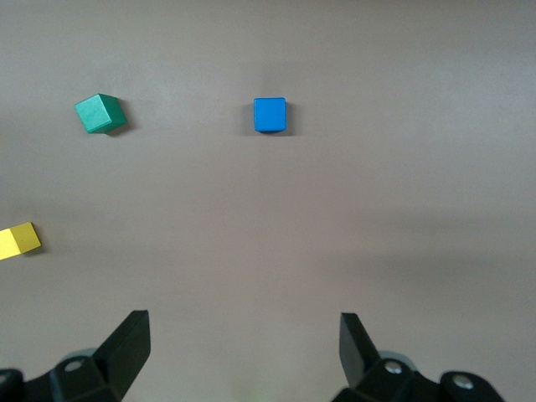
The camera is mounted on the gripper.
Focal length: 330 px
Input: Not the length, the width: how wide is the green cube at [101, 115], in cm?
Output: 7 cm
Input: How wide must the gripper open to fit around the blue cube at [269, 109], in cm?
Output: 5 cm
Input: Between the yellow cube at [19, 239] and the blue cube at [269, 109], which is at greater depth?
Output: the yellow cube
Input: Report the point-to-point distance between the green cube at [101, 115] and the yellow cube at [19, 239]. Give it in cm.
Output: 29 cm
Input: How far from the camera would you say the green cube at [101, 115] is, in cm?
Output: 52 cm
